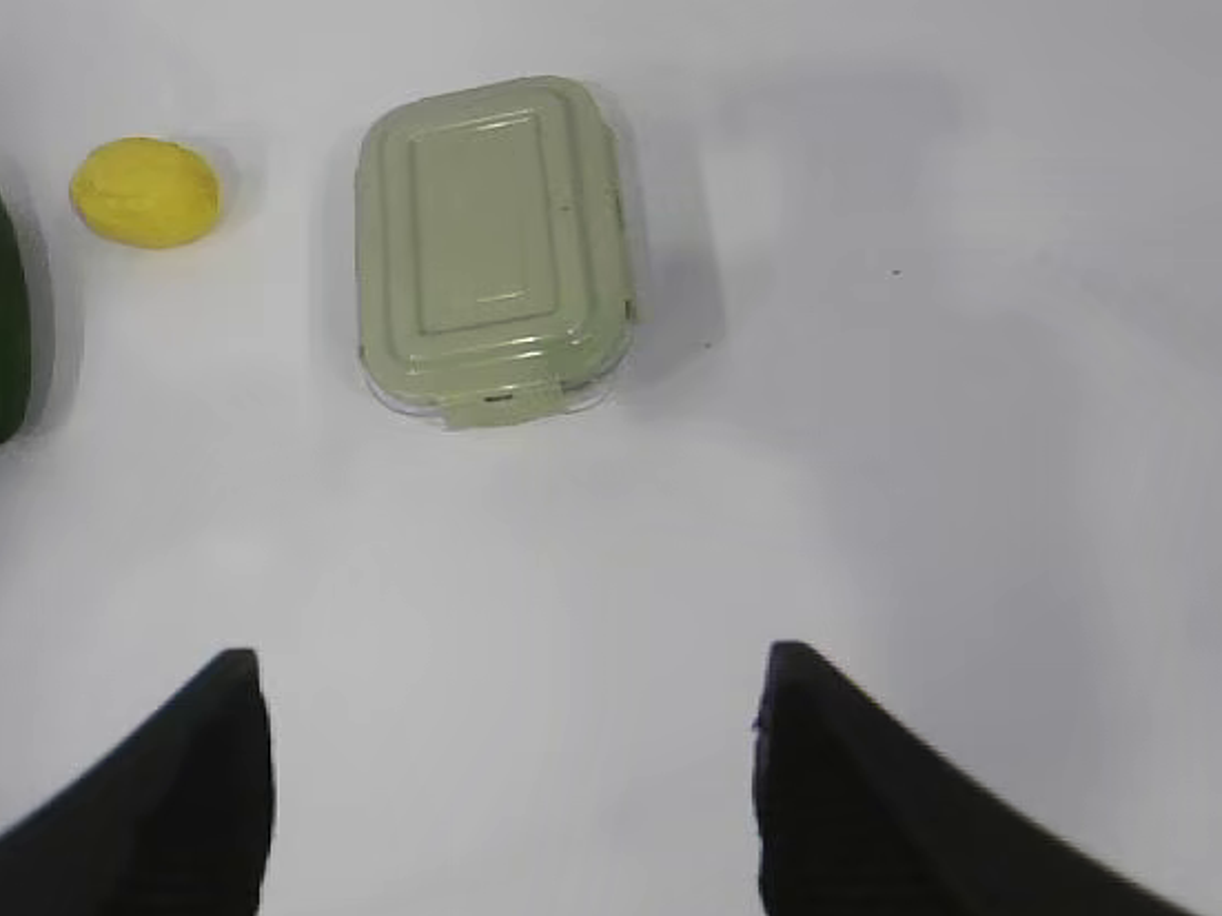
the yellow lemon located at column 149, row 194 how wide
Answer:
6.5 cm
